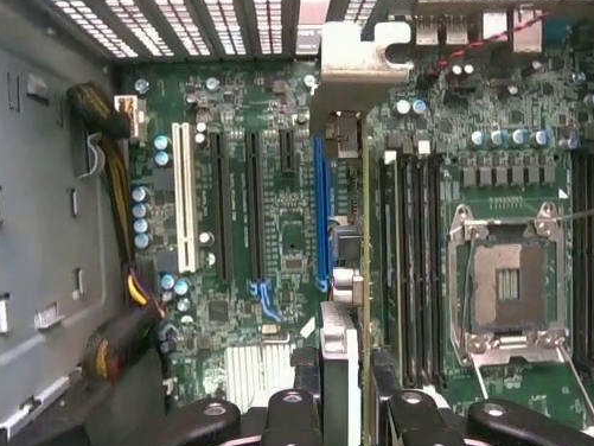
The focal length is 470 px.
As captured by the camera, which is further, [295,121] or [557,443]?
[295,121]

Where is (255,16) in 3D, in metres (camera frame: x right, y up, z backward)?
(-0.019, 0.095, -0.213)

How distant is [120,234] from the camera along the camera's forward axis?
0.275m

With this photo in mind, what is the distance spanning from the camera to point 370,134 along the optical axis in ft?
0.933

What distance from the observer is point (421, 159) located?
0.904ft

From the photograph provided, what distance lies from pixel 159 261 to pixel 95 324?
2.04 inches

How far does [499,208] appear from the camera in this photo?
28.8cm

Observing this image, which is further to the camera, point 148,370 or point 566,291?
point 566,291

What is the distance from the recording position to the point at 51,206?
0.205 meters

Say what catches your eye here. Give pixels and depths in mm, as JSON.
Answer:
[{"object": "gpu", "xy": [342, 368], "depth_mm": 133}, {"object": "empty processor socket", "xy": [509, 286], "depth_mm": 291}, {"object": "motherboard", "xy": [282, 202], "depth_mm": 285}]

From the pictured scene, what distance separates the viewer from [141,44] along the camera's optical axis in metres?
0.246

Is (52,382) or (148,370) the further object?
(148,370)

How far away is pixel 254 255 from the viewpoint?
279 millimetres

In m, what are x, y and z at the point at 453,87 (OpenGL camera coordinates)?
(0.094, 0.081, -0.274)

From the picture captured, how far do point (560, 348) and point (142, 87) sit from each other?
0.991 feet

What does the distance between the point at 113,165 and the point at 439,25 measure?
204mm

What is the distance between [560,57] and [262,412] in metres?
0.289

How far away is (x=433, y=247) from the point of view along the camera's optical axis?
0.286 m
